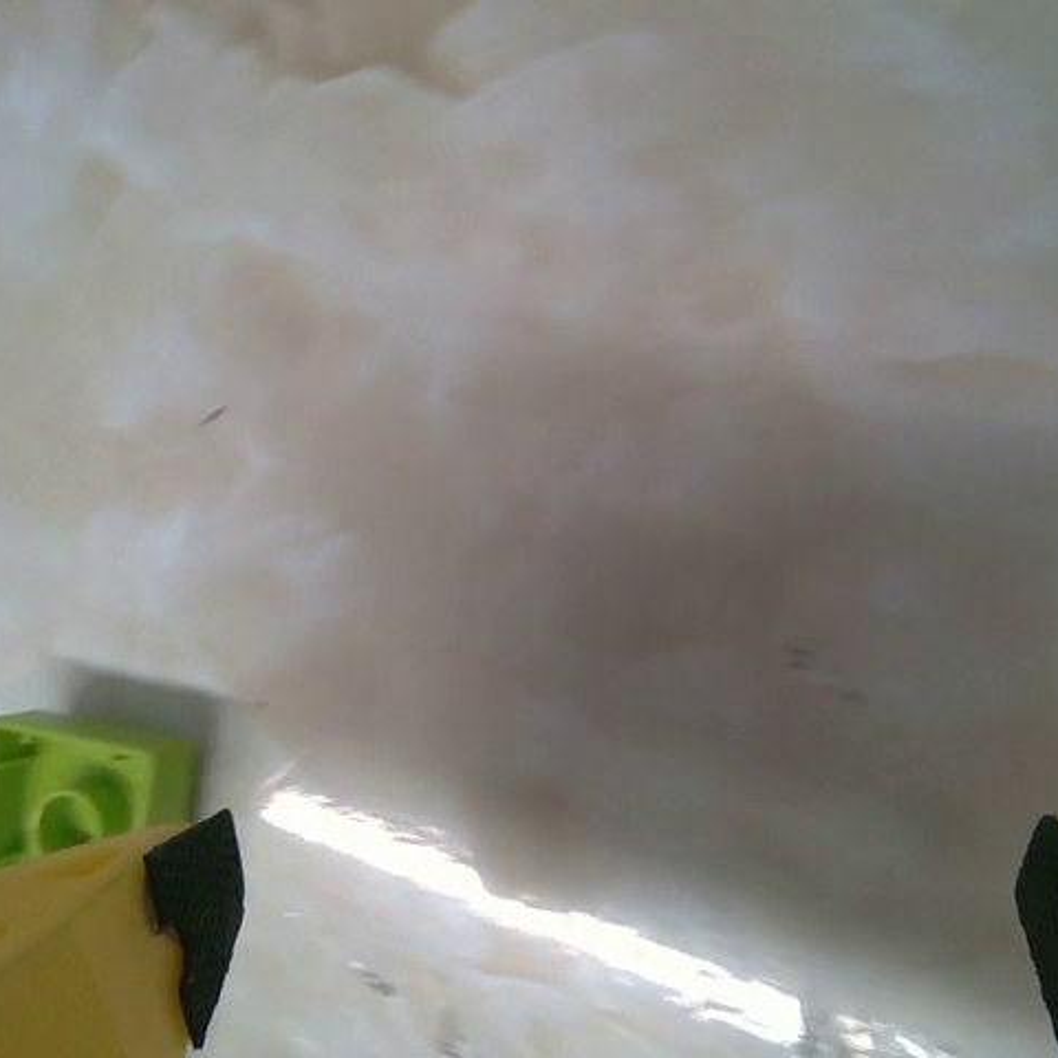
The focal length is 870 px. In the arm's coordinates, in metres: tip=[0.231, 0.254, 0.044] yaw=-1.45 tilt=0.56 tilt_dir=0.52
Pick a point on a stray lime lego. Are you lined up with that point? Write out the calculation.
Stray lime lego: at (54, 794)
Spot straight below the gripper: (682, 791)
Gap right in the image ≈ -0.099 m
Gap up in the image ≈ -0.003 m
Image right, in the arm's axes = (cos(yaw), sin(yaw)) = (cos(-1.45), sin(-1.45)) = (0.121, -0.993)
Image up, in the arm's axes = (-sin(yaw), cos(yaw)) = (0.993, 0.121)
Move = gap right × image right + gap up × image up = -0.099 × (0.121, -0.993) + (-0.003) × (0.993, 0.121) = (-0.015, 0.098) m
Goal = tip + move = (0.231, 0.254) + (-0.015, 0.098) = (0.216, 0.352) m
Distance to move = √((-0.015)² + 0.098²) = 0.099 m
Lined up (within 0.02 m)? 0.099 ≥ 0.02, so no
